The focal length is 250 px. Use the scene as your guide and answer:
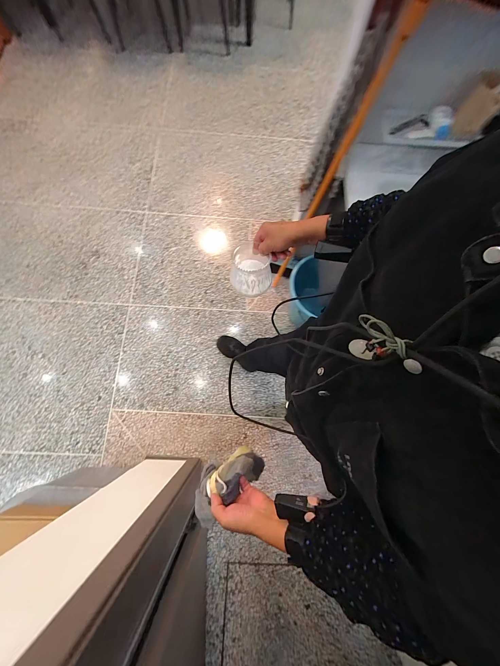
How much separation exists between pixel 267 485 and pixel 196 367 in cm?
79.2

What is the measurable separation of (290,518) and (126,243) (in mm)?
2107

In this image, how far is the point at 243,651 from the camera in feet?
4.287

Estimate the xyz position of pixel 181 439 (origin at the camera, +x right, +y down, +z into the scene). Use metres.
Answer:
(-0.397, 0.617, 1.439)

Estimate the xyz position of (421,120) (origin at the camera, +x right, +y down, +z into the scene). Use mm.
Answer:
(686, -848, 995)

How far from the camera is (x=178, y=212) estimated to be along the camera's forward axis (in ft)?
6.720

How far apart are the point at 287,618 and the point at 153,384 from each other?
1481 millimetres

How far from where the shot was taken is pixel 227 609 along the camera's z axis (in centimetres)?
132.9

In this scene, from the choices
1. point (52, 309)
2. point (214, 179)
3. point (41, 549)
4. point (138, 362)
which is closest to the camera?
point (41, 549)

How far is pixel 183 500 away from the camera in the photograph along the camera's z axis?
3.780 ft

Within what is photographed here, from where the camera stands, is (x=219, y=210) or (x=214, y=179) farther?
(x=214, y=179)

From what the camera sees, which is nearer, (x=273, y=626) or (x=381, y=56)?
(x=381, y=56)

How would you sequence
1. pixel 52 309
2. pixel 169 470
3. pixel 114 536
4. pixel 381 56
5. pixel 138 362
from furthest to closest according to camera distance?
pixel 52 309, pixel 138 362, pixel 169 470, pixel 381 56, pixel 114 536

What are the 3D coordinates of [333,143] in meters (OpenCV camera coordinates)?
(0.343, -0.779, 1.025)

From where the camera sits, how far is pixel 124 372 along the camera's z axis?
1.564 m

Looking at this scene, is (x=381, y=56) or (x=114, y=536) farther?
(x=381, y=56)

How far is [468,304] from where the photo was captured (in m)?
0.157

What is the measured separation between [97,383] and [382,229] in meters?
1.754

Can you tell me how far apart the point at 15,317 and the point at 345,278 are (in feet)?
8.220

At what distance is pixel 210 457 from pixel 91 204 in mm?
2388

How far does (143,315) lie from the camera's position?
5.516ft

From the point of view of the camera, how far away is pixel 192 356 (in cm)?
156.1

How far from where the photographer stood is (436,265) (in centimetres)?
23.6
